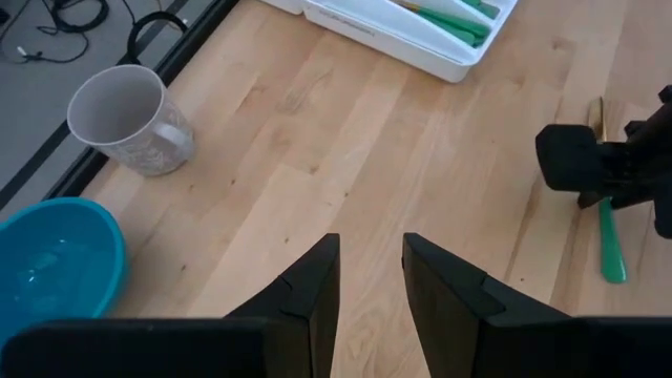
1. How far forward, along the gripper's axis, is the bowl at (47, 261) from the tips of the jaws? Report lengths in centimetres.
21.3
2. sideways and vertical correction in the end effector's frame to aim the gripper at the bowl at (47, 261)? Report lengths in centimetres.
31.9 left / 13.6 down
